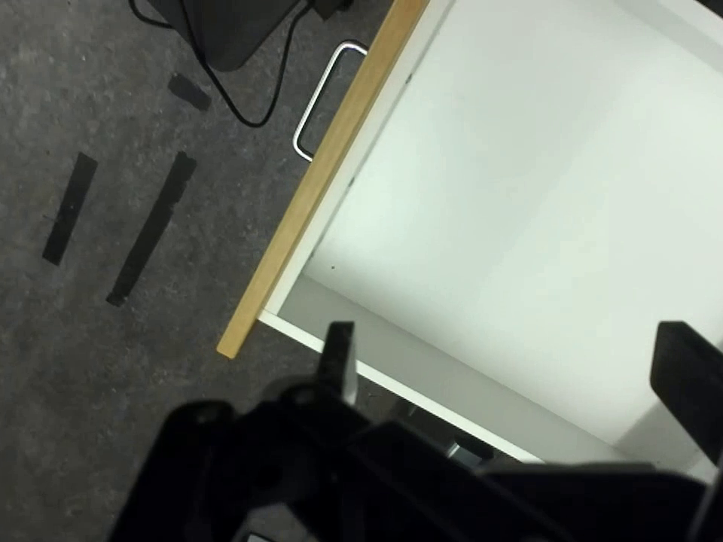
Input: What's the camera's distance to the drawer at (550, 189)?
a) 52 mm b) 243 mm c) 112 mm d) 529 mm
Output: d
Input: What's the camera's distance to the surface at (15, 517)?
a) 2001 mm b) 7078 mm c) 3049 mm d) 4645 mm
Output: a
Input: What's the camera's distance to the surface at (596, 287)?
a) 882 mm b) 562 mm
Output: b
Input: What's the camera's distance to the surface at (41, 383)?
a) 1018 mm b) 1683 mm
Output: b
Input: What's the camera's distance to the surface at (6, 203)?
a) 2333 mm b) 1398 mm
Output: b
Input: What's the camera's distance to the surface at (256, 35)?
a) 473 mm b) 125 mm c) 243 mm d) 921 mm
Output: a
